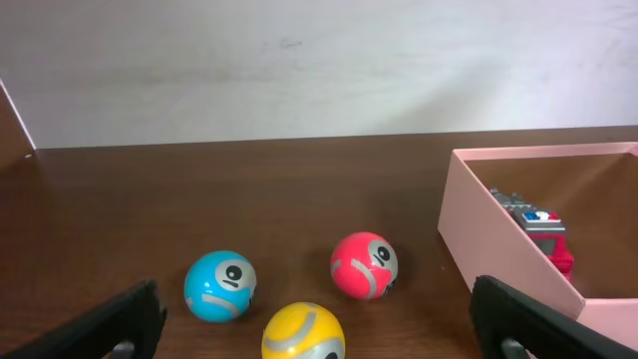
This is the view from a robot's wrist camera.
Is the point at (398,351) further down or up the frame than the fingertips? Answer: In the frame, the point at (398,351) appears further down.
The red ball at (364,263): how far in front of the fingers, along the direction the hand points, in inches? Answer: Roughly 5.5 in.
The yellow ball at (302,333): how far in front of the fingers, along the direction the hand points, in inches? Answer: Roughly 2.9 in.
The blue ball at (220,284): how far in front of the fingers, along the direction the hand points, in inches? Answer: Roughly 4.7 in.
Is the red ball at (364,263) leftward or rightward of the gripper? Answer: Hmm, right.
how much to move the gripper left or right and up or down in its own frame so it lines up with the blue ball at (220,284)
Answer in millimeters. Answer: The alignment correction needed for the blue ball at (220,284) in the end effector's frame is 76 mm to the left and 111 mm down.
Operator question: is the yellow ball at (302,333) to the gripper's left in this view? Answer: Yes
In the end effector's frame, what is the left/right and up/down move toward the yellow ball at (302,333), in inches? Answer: Move the gripper 0.4 in to the left and 4.3 in down.
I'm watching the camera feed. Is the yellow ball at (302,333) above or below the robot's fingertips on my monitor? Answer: In the picture, the yellow ball at (302,333) is below the robot's fingertips.
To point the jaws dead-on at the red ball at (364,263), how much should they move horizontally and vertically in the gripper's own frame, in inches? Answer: To center the red ball at (364,263) on the tool axis, the gripper moves 1.5 in to the right and 4.2 in down.
